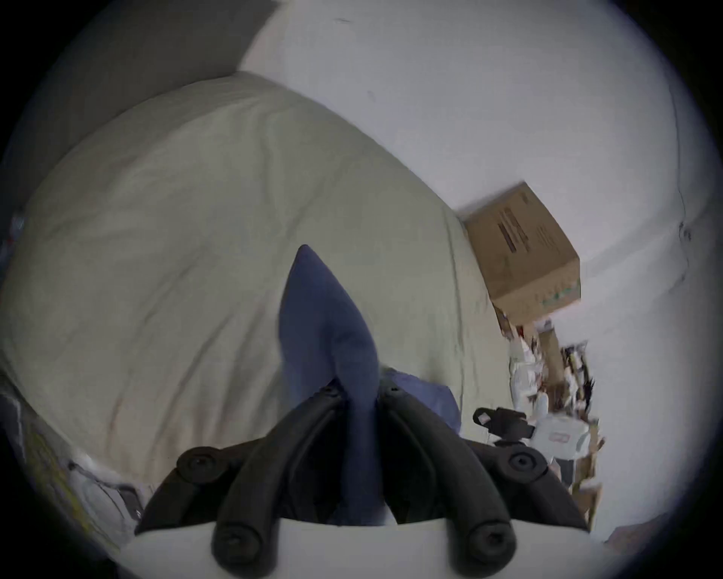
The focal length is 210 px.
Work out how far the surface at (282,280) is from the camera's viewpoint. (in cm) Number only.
28.8
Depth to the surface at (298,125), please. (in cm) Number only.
50.9
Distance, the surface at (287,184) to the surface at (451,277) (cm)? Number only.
56.1
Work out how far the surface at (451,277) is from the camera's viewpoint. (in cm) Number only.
67.3
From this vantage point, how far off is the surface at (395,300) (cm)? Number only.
42.8
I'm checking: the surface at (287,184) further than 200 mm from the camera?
yes
